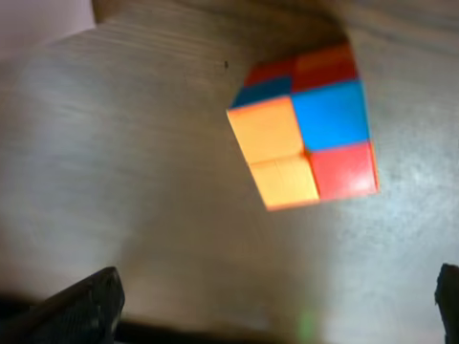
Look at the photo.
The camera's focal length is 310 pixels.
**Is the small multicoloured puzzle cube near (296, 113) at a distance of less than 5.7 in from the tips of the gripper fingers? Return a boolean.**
true

